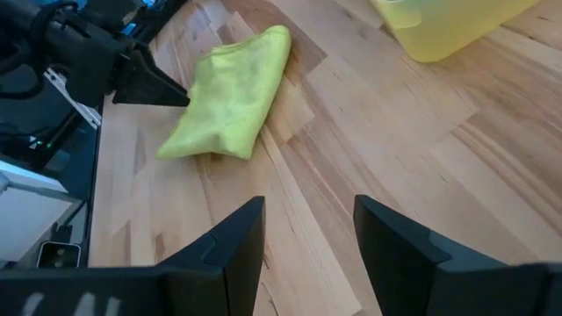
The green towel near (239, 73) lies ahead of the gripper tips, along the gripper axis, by 24 centimetres.
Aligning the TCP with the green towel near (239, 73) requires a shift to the left.
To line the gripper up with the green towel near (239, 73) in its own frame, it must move 3 centimetres up.
